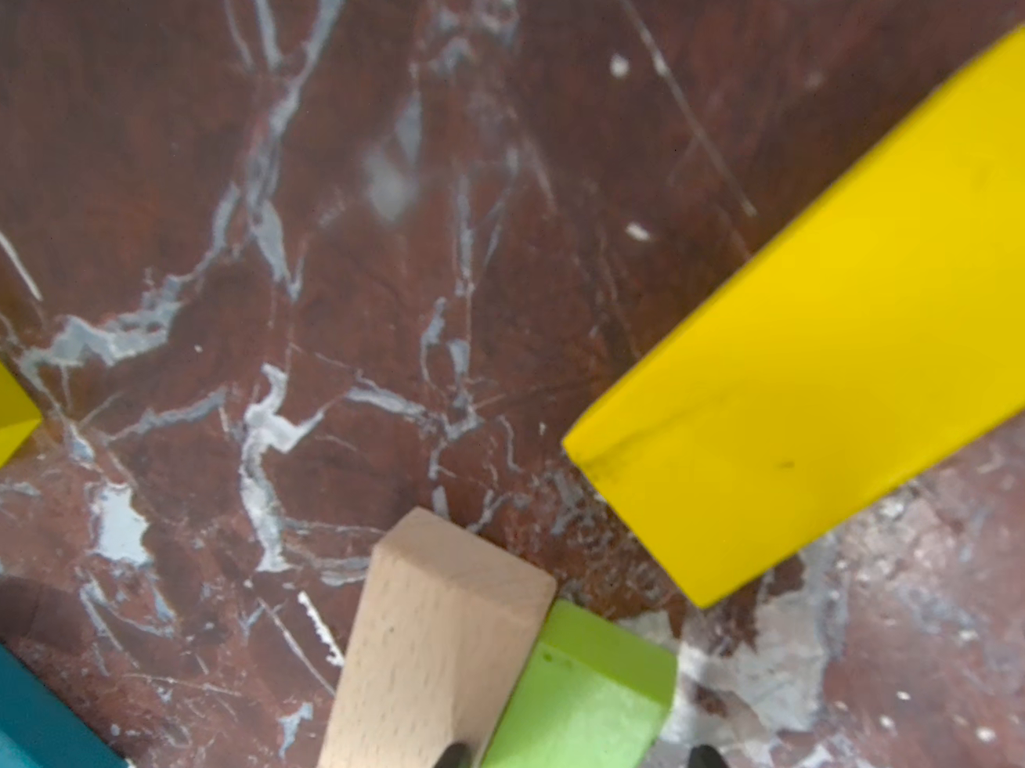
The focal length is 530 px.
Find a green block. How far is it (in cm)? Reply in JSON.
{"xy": [591, 698], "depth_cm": 8.6}
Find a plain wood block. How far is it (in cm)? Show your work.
Pixel: (450, 613)
Edge pixels: (349, 639), (502, 710)
Apparent size = sqrt((502 - 349)^2 + (710 - 639)^2) = 169 px
Physical size: about 2.9 cm
Distance from the camera = focal length * physical size / apparent size = 530 * 2.9 / 169 = 9.1 cm
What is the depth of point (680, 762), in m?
0.104
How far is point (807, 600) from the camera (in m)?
0.086
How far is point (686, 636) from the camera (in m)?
0.094
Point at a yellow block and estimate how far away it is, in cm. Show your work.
Pixel: (983, 261)
Edge pixels: (793, 222), (943, 457)
Apparent size = sqrt((943 - 793)^2 + (457 - 222)^2) = 279 px
Physical size: about 3.0 cm
Distance from the camera = focal length * physical size / apparent size = 530 * 3.0 / 279 = 5.7 cm
